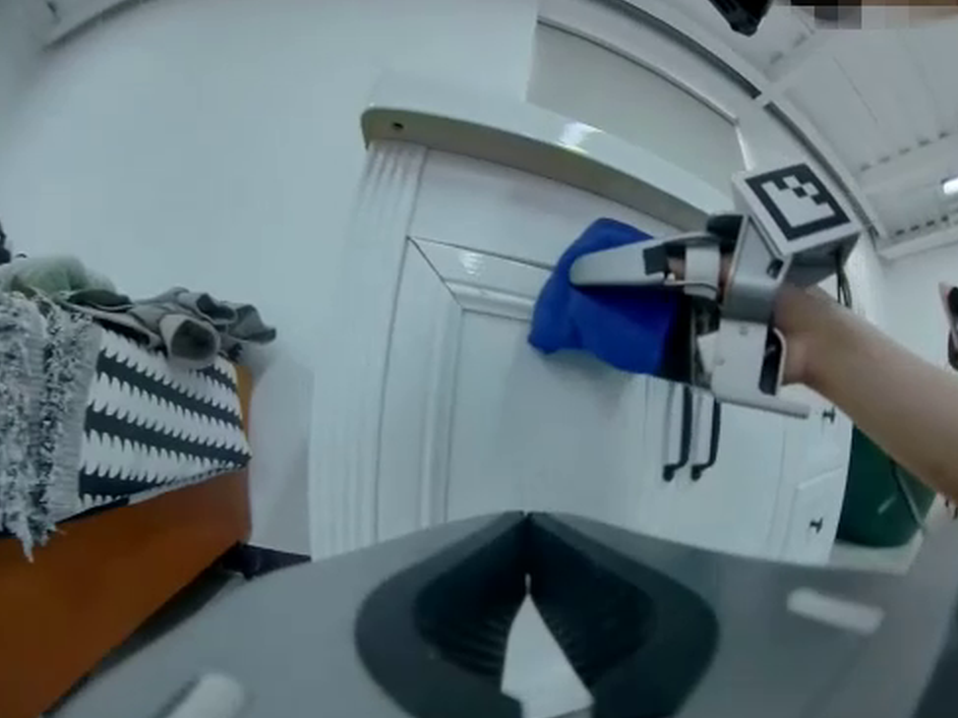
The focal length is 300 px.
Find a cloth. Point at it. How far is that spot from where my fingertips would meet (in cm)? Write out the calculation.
Where the fingertips would meet: at (535, 500), depth ≈ 11.0 cm
Cloth: at (600, 299), depth ≈ 20.5 cm
Forward = object depth - fingertip depth = 20.5 - 11.0 = 9.5 cm
Right of the fingertips ≈ 5.4 cm
Down from the fingertips ≈ -10.0 cm
Straight-line distance = sqrt(forward^2 + right^2 + down^2) = sqrt(9.5^2 + 5.4^2 + (-10.0)^2) = 14.8 cm
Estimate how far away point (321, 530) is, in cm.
18.0
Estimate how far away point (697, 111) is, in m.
1.359
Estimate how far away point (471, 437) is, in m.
0.223
